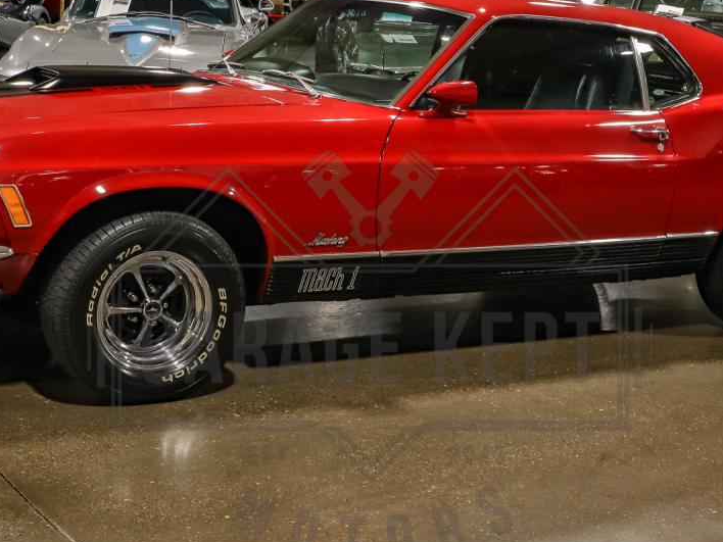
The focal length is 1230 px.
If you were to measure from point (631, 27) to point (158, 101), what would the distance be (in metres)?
2.00

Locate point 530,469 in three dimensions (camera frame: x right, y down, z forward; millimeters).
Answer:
(535, 626, 3912)

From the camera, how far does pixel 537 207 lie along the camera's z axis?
4.70 m

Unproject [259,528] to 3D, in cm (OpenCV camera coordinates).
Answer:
(-28, 71, 341)

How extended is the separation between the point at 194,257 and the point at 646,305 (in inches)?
105

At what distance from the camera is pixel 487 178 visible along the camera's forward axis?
457 cm

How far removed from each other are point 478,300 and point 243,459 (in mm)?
2214

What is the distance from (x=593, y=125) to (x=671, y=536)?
6.14 feet

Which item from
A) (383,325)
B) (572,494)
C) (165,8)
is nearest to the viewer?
(572,494)

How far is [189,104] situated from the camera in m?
4.31

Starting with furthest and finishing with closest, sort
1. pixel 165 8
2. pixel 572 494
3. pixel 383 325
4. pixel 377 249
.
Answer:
pixel 165 8
pixel 383 325
pixel 377 249
pixel 572 494

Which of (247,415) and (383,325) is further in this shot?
(383,325)

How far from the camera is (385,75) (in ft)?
15.5

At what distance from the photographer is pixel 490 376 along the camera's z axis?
479 centimetres

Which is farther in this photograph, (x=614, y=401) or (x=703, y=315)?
(x=703, y=315)

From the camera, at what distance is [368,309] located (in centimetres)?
560

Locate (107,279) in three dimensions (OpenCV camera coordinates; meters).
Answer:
(-0.83, 0.03, 4.04)

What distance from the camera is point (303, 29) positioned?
5131 mm

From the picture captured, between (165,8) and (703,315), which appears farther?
(165,8)

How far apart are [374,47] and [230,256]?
1213 millimetres

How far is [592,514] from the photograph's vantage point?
11.8 ft

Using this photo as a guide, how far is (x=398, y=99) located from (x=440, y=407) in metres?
1.14

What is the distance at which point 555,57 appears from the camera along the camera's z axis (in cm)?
487
